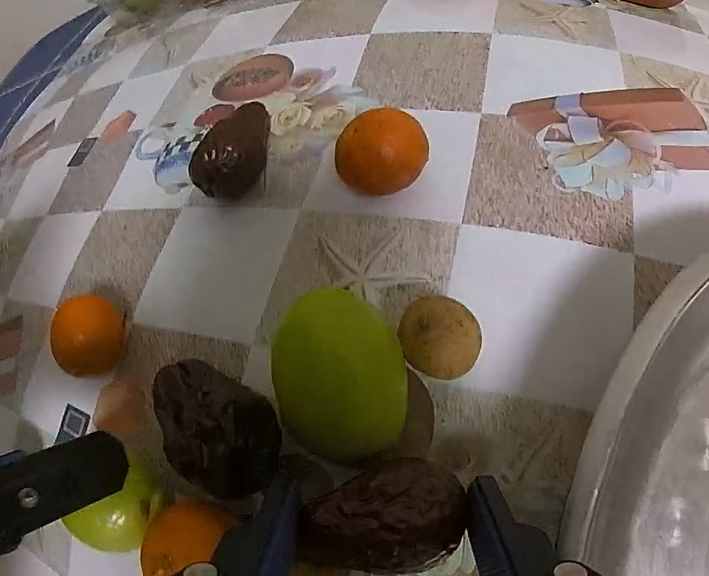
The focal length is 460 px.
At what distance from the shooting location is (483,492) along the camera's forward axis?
9.7 centimetres

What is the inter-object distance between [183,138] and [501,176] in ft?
0.569

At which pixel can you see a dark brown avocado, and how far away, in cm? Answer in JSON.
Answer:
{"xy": [381, 522], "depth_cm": 9.5}

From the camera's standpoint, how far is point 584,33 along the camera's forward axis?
0.200 meters

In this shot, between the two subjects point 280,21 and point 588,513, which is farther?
point 280,21

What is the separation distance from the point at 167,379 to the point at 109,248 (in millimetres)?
112

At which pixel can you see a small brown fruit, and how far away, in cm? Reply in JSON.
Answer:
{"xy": [439, 336], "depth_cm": 13.0}

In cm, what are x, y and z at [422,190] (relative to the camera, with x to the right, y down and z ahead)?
(2.7, -3.9, 18.0)

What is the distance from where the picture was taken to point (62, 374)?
0.622 feet

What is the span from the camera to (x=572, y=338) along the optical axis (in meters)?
0.139

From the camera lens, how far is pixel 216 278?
0.186 m

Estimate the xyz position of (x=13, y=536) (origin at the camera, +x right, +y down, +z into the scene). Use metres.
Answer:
(-0.085, 0.054, 0.075)

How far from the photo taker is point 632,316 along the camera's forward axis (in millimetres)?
136

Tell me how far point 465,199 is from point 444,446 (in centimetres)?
9.4

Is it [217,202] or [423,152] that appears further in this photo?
[217,202]

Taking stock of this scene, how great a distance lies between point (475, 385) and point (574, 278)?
0.173 ft

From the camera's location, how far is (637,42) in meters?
0.190

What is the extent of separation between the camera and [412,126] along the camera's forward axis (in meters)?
0.164

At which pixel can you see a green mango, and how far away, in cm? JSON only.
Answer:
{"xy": [337, 374], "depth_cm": 11.7}

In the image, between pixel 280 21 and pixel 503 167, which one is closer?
pixel 503 167
